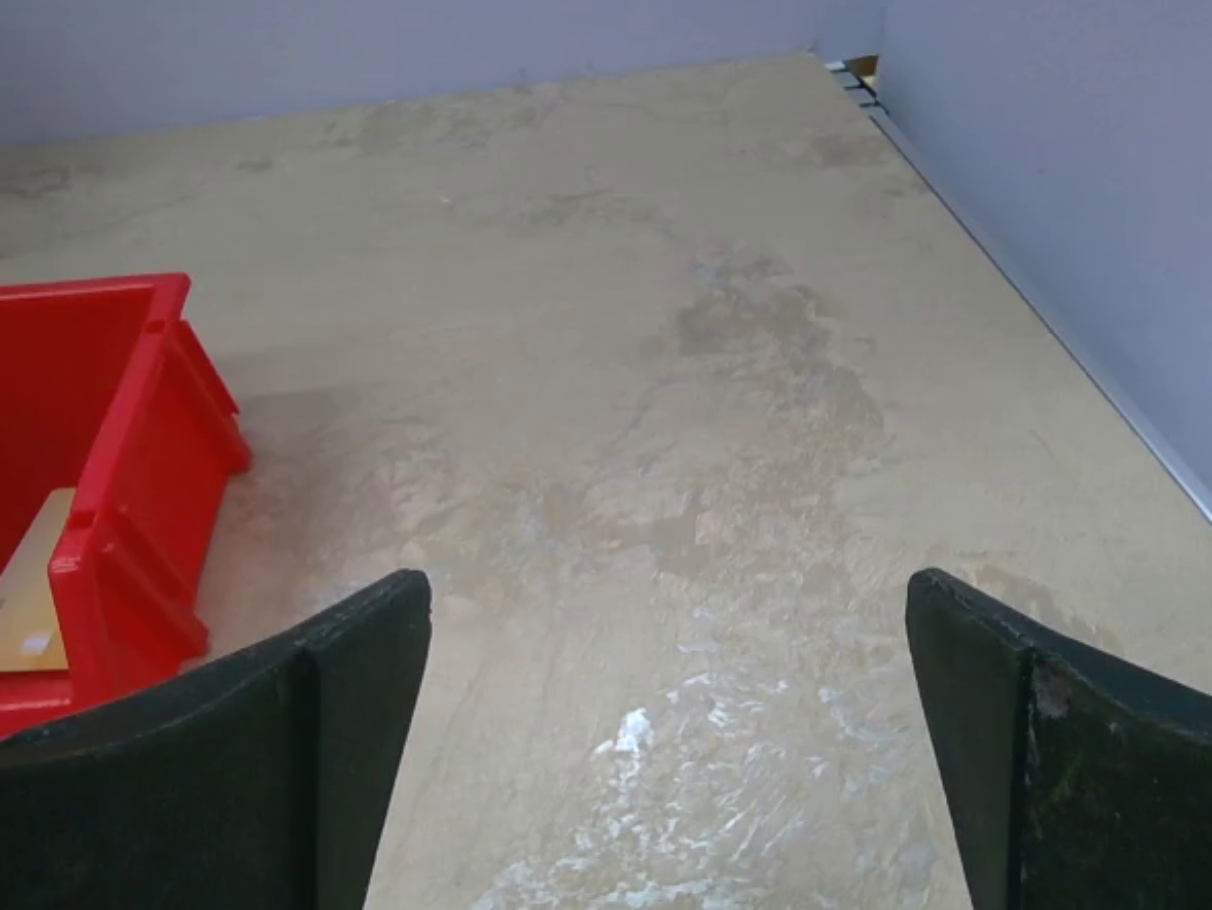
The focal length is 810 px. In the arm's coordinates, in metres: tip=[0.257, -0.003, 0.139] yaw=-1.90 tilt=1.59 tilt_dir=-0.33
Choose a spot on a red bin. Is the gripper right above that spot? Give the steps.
Red bin: pixel (116, 408)
Going straight down, the gripper lands at: (675, 826)
Gap right in the picture: about -0.179 m
Gap up in the picture: about 0.105 m
Picture right, in the arm's axes = (cos(yaw), sin(yaw)) = (cos(-1.90), sin(-1.90)) = (-0.323, -0.946)
Picture up, in the arm's axes = (-sin(yaw), cos(yaw)) = (0.946, -0.323)
Move = gap right * picture right + gap up * picture up = -0.179 * (-0.323, -0.946) + 0.105 * (0.946, -0.323) = (0.157, 0.135) m
Target = tip + move = (0.257, -0.003) + (0.157, 0.135) = (0.414, 0.132) m
Distance to move = sqrt(0.157^2 + 0.135^2) = 0.207 m
Lined up (within 0.02 m)? 0.207 >= 0.02, so no
